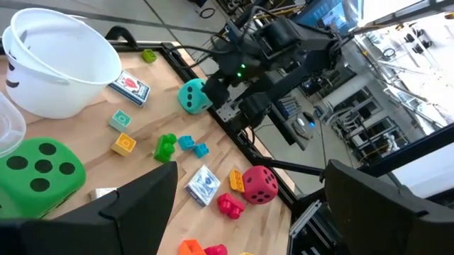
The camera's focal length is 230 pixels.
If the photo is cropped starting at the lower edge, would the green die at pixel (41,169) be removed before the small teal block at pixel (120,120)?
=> yes
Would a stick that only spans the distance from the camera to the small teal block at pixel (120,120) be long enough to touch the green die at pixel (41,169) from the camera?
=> yes
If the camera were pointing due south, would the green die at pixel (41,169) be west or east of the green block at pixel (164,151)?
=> east
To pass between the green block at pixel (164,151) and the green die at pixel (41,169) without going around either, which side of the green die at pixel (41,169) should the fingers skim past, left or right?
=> right
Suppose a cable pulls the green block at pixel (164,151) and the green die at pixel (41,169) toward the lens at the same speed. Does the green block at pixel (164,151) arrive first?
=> no
